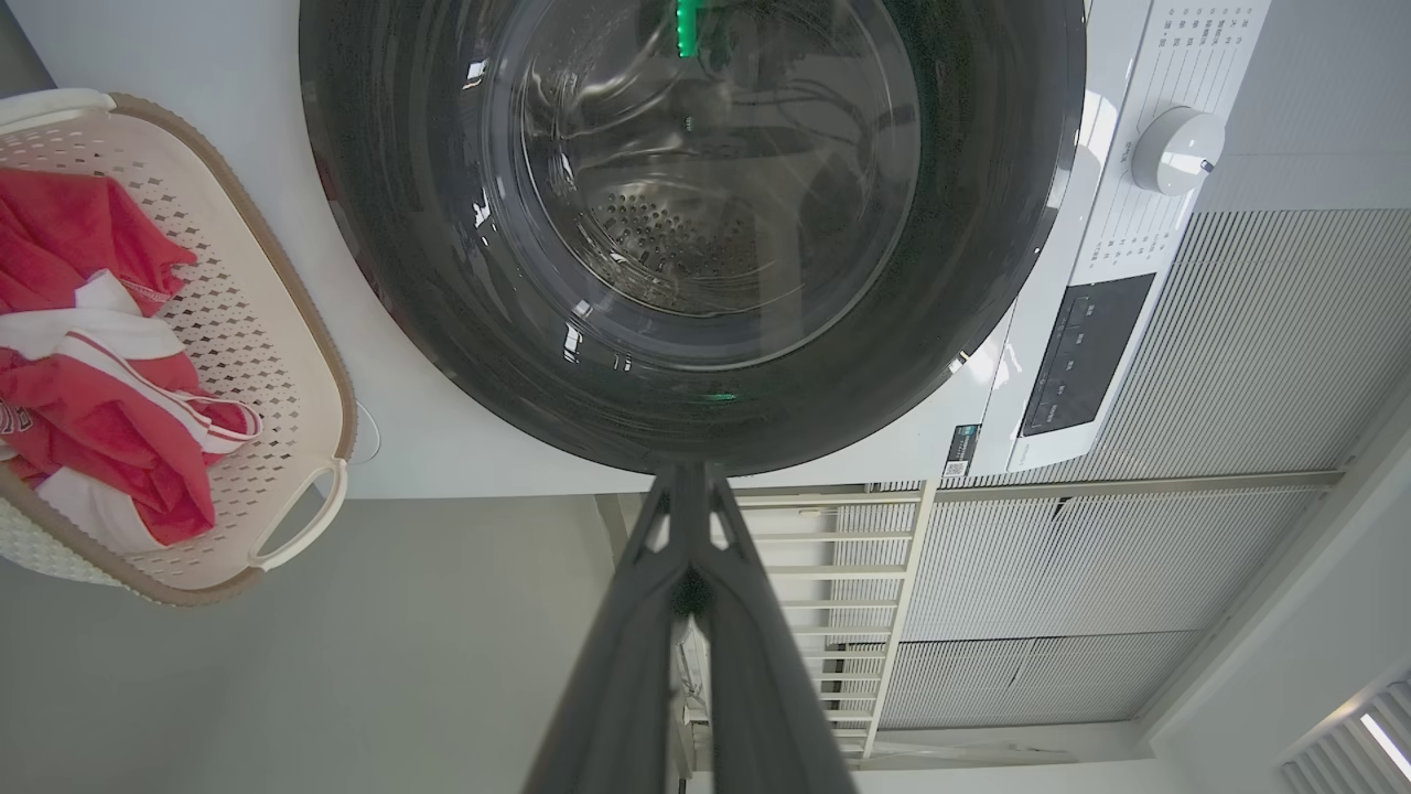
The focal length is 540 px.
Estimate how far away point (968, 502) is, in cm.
192.8
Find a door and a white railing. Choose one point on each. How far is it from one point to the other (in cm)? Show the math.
Door: pixel (419, 277), depth: about 39.0 cm
White railing: pixel (838, 573), depth: about 207.2 cm
Offset across the image: about 98.0 cm
Depth offset = 207.2 - 39.0 = 168.2 cm
Straight-line distance = sqrt(offset across the image^2 + depth offset^2) = sqrt(98.0^2 + 168.2^2) = 194.7 cm
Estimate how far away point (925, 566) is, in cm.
214.8
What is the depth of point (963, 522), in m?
1.995
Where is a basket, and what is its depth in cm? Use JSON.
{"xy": [320, 364], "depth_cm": 46.2}
